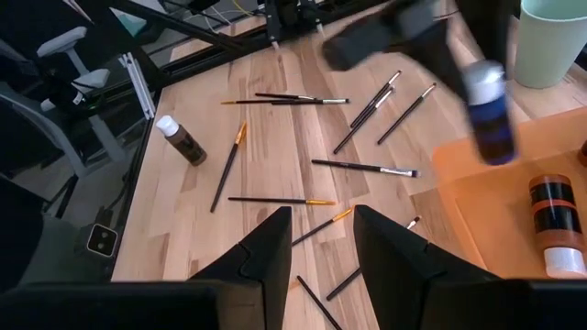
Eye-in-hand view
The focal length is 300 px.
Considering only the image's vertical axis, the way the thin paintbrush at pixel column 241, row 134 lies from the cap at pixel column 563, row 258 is up.
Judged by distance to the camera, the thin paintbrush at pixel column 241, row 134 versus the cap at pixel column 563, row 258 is farther.
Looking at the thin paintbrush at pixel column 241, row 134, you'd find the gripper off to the right in this shot.
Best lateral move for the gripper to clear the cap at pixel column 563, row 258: left.
